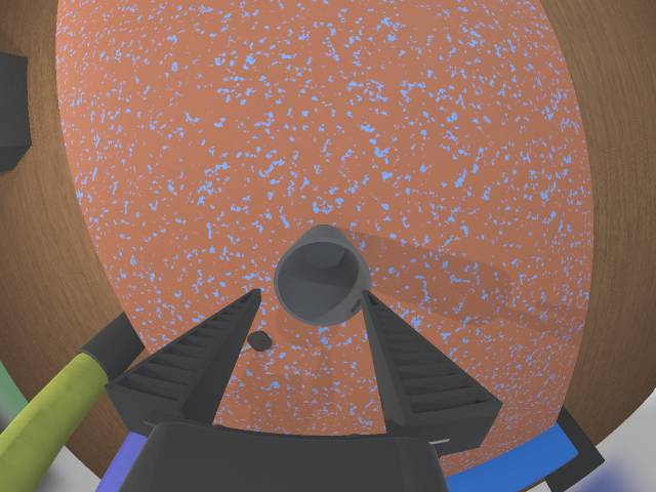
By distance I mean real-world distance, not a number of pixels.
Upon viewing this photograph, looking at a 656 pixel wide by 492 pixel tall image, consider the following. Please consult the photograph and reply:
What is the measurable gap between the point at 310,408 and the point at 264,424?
89mm

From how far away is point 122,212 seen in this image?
0.271 meters

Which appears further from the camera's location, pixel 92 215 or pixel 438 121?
pixel 92 215

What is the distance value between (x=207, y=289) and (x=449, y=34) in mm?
402

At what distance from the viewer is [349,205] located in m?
0.272

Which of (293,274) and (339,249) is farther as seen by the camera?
(339,249)

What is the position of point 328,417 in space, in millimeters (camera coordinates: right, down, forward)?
(1, 258, 358)

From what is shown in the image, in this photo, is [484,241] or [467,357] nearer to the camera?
[484,241]

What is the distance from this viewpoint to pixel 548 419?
402 millimetres

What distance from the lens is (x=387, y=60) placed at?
0.230m

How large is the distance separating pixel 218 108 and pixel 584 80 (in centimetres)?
166.1

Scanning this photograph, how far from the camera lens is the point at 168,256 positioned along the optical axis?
0.287 m

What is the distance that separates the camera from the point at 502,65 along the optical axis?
0.224 meters

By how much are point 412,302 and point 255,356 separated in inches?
8.08

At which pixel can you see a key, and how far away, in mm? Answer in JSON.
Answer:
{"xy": [257, 341], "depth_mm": 314}

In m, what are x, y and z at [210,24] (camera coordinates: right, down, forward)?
(-0.129, -0.244, 0.213)

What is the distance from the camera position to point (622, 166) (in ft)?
2.878

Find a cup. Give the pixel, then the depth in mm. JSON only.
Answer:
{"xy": [322, 278], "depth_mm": 266}

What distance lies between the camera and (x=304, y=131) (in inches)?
9.91
